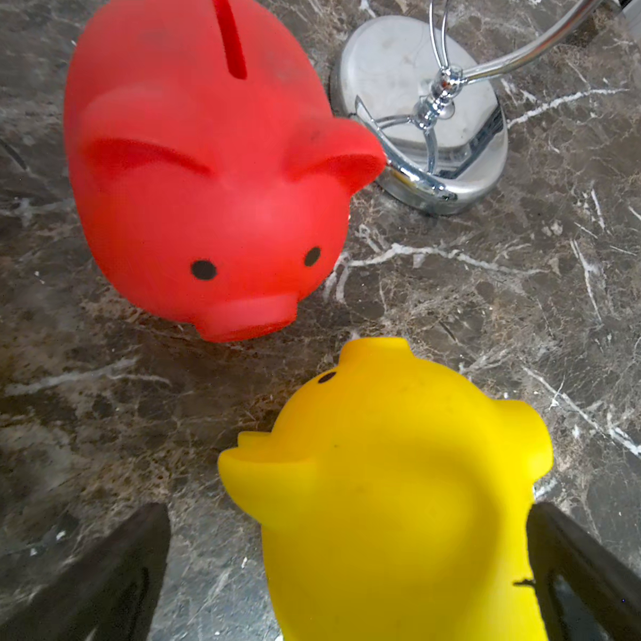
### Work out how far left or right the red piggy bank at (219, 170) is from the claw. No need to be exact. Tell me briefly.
It comes to 0.03 m left.

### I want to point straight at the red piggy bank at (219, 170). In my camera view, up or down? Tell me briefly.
Go up.

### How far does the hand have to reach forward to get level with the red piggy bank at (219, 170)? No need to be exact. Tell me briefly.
Approx. 0.04 m.

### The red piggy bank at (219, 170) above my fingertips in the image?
Yes.

